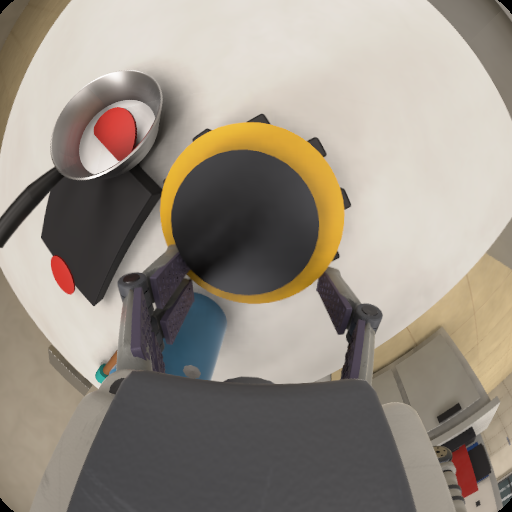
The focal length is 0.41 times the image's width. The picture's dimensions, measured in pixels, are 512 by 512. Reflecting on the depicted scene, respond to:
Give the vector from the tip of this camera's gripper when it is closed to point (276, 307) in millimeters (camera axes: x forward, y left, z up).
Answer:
(106, -24, -40)

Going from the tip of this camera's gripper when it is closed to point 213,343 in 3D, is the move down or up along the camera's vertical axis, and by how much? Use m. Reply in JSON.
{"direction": "down", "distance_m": 0.070}

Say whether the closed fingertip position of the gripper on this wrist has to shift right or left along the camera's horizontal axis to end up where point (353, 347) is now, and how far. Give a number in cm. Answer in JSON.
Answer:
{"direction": "right", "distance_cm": 4.0}

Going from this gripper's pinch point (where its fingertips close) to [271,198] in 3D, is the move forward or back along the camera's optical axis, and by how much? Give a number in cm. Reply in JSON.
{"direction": "back", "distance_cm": 3.1}

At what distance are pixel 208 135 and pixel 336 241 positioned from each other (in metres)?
0.098

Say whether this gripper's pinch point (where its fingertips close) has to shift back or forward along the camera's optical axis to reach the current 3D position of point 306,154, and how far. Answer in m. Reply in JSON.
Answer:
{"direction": "back", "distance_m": 0.027}

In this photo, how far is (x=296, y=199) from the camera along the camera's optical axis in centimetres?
9.9

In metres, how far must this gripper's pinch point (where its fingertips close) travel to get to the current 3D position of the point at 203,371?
0.100

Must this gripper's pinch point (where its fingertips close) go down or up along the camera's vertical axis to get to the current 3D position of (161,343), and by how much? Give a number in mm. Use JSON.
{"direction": "down", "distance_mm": 29}

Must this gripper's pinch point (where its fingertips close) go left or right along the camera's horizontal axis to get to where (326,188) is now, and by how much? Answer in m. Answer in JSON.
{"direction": "right", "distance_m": 0.040}

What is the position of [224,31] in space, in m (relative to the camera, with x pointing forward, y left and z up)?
(0.127, 0.032, 0.228)

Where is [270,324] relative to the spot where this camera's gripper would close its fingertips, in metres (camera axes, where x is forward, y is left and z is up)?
(0.117, -0.019, -0.065)

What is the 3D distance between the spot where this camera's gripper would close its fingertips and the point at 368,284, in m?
0.150

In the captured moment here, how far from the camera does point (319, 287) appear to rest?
0.137 metres

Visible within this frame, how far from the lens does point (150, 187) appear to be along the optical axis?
0.183m

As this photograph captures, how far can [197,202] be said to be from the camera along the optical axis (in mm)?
105

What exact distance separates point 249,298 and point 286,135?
106 mm

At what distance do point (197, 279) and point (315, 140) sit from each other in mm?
120

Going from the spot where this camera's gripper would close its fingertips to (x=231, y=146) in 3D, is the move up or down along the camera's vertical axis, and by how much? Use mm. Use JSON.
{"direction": "up", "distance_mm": 80}

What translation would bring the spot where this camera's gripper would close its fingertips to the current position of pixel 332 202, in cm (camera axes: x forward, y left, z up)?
(-1.9, -4.4, 4.9)
